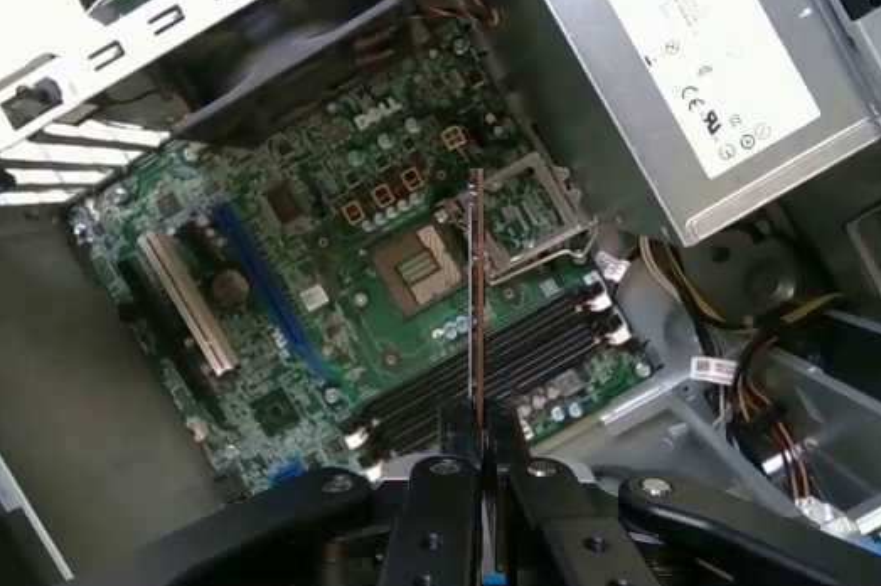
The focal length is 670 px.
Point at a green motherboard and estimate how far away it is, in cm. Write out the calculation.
Pixel: (319, 241)
Edges: (156, 368), (530, 143)
Span in the image = sqrt((530 - 156)^2 + (368 - 143)^2) = 436 px
True span: about 24.2 cm
Depth = focal length * true span / span in the image = 670 * 24.2 / 436 = 37.2 cm
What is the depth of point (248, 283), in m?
0.37
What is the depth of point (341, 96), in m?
0.36
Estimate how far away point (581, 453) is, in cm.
38.2
